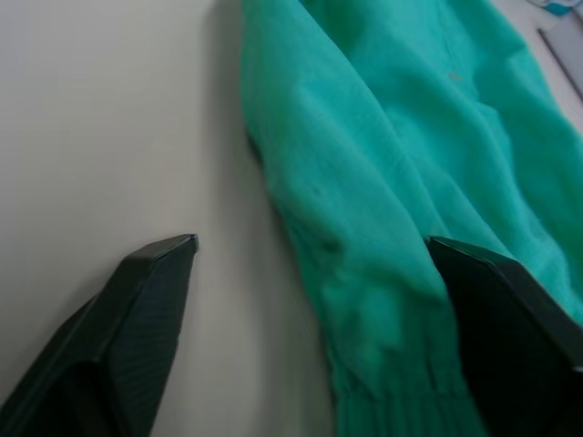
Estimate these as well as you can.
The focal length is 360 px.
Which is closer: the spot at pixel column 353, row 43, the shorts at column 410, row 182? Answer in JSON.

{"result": "shorts at column 410, row 182"}

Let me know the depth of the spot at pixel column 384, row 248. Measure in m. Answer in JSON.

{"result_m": 0.079}

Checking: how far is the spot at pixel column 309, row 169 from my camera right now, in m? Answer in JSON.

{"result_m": 0.086}

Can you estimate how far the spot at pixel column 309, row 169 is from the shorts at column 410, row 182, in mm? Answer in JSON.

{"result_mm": 32}

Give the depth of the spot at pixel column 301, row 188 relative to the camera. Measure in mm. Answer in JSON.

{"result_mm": 85}

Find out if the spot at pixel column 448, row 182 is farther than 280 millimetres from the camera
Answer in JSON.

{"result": false}

